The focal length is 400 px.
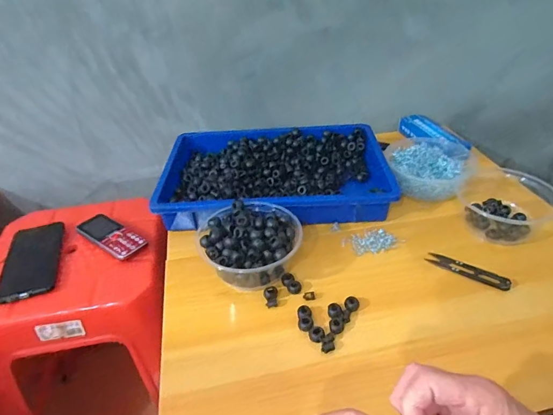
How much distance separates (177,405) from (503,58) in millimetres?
892

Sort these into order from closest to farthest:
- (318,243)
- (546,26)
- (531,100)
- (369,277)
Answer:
1. (369,277)
2. (318,243)
3. (546,26)
4. (531,100)

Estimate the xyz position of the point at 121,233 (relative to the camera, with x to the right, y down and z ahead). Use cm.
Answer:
(-25.3, 4.2, 64.6)

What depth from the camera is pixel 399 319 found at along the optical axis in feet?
1.54

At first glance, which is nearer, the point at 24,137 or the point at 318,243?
the point at 318,243

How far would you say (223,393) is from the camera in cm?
40.7

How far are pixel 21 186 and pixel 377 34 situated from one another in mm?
758

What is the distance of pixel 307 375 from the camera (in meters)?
0.41

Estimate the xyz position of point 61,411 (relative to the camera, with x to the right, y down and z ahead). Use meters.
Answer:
(-0.490, 0.464, 0.906)

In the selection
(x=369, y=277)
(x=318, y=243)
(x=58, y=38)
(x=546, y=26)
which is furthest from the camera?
(x=546, y=26)

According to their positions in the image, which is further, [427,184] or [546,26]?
[546,26]

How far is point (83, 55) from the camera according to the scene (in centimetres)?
67.4

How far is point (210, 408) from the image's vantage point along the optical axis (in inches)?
15.50

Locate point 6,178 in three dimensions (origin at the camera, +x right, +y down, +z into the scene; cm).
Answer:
(-52.9, -5.6, 77.8)

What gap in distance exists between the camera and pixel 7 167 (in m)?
0.77

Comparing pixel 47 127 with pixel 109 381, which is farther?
pixel 109 381

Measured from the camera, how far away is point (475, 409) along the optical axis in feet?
0.80

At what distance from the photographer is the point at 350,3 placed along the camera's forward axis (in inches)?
27.66

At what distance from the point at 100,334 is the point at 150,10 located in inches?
20.22

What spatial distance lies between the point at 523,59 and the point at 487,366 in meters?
0.71

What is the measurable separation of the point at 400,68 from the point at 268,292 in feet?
1.84

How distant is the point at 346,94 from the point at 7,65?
604 mm

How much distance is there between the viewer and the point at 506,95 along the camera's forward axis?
0.90 meters
